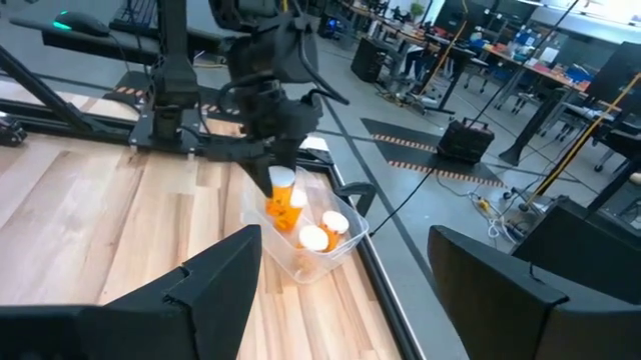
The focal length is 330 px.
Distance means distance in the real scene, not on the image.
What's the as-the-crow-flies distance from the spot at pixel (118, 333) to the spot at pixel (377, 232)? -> 2.08 metres
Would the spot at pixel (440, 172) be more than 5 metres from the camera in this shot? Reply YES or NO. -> NO
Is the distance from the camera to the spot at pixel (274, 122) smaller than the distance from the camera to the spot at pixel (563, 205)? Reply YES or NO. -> YES
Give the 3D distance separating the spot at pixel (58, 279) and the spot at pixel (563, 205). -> 2.37 metres
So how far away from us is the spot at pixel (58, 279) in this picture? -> 0.39 metres
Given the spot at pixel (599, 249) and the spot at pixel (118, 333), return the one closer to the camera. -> the spot at pixel (118, 333)
